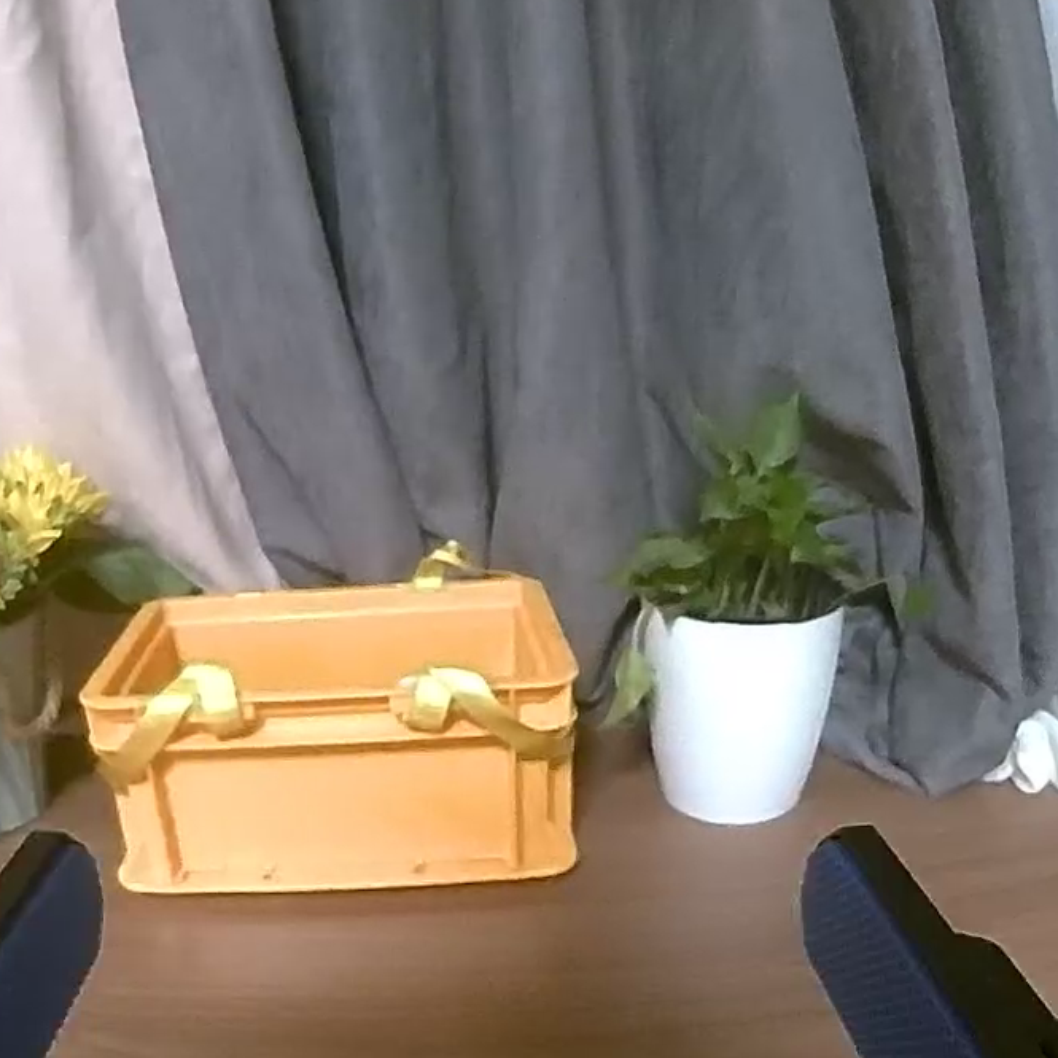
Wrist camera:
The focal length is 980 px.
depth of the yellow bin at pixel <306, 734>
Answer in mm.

The yellow bin at pixel <306, 734> sits about 555 mm away.

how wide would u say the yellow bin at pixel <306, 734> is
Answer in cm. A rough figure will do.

My estimate is 28 cm.

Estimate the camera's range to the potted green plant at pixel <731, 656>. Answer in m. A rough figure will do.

0.59 m, roughly.

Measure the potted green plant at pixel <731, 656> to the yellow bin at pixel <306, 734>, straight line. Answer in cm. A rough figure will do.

It comes to 26 cm.

